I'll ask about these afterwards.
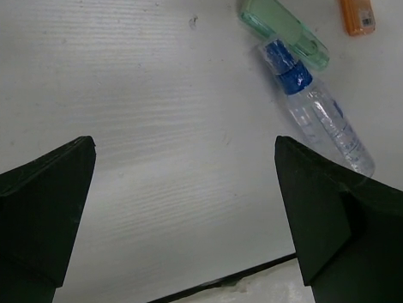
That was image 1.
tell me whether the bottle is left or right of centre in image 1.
Right.
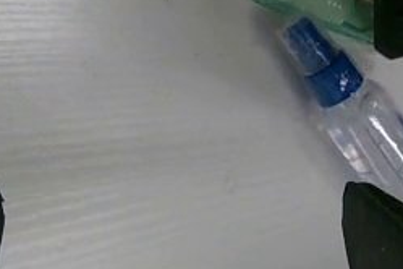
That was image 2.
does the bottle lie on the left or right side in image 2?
Right.
